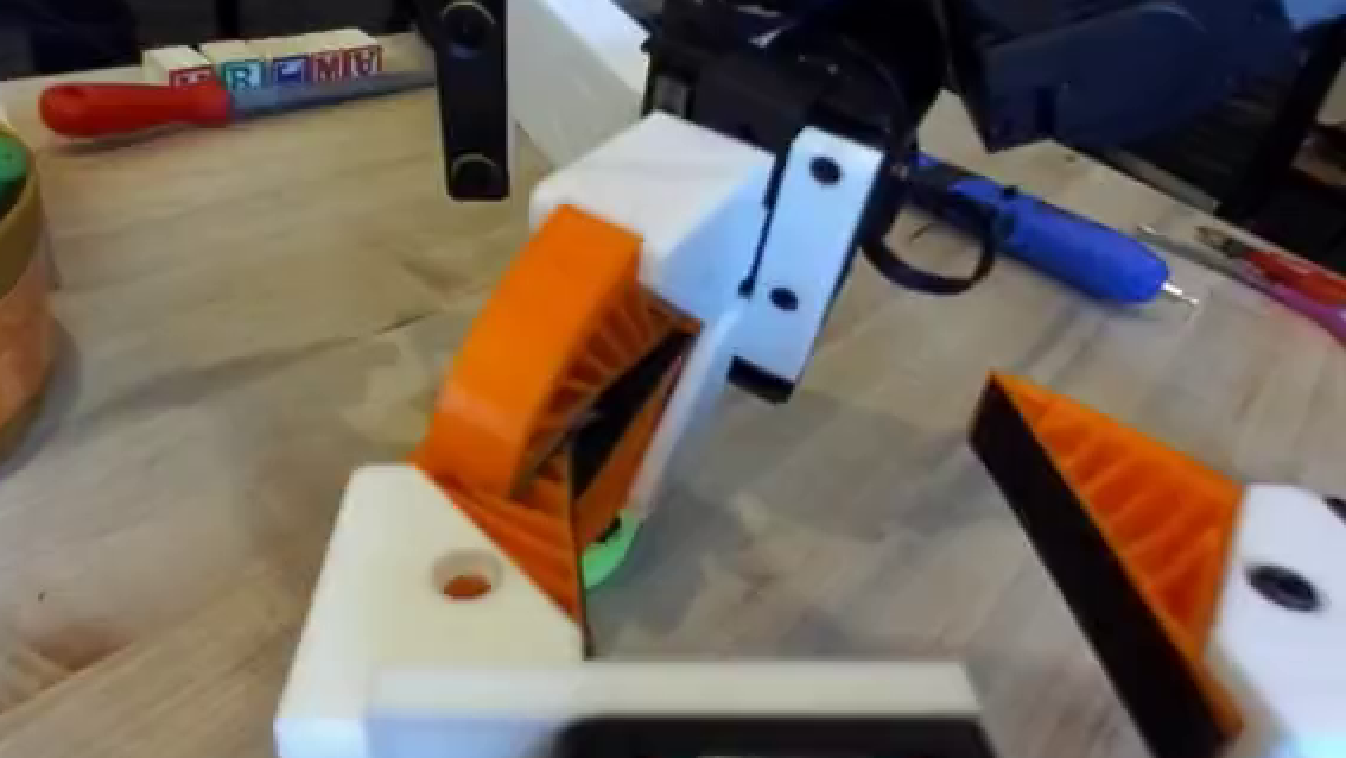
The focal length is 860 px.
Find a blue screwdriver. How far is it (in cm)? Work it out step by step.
Position in the image: (1095, 260)
Edge pixels: (1039, 270), (1065, 211)
Size in the image = sqrt((1065 - 1039)^2 + (270 - 211)^2) = 64 px
Physical size ≈ 4.4 cm
Depth = focal length * physical size / size in the image = 860 * 4.4 / 64 = 59.1 cm
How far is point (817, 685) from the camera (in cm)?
8.7
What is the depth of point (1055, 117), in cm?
27.0
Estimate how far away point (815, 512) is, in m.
0.391
